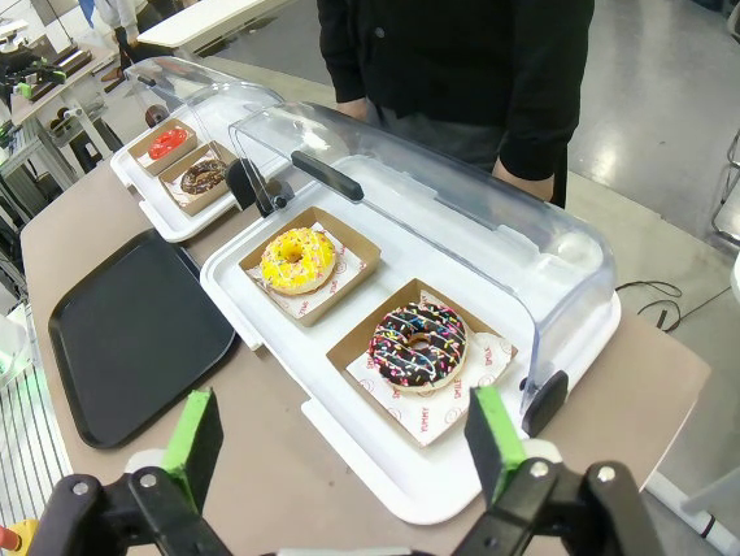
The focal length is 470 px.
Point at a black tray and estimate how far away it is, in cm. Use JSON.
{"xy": [138, 331], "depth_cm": 66.8}
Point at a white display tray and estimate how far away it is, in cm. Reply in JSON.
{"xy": [430, 483], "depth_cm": 36.6}
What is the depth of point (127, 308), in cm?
70.6
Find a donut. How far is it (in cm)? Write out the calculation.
Pixel: (300, 260)
Opposite edges: (262, 270), (335, 252)
Apparent size = √((335 − 262)² + (270 − 252)²) = 75 px
Physical size ≈ 9.2 cm
Depth = focal length × physical size / apparent size = 470 × 9.2 / 75 = 57.7 cm
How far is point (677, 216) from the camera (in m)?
1.16
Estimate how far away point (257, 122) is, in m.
0.59
